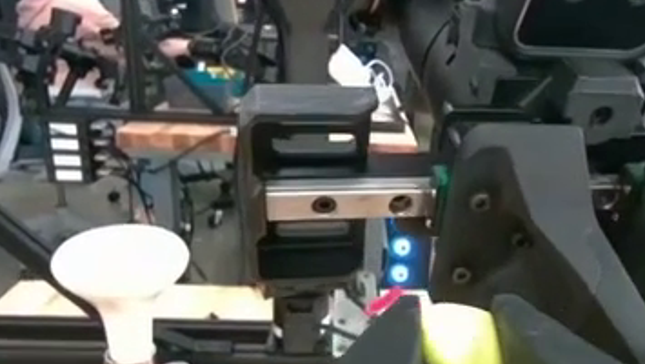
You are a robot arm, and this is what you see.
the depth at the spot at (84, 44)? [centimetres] 174.5cm.
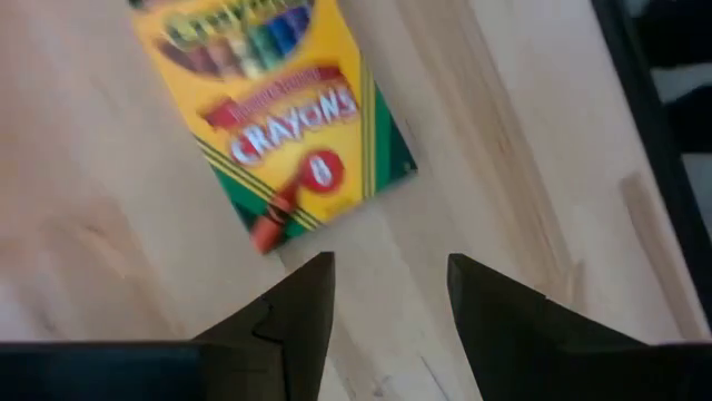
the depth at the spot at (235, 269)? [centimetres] 14.0cm.
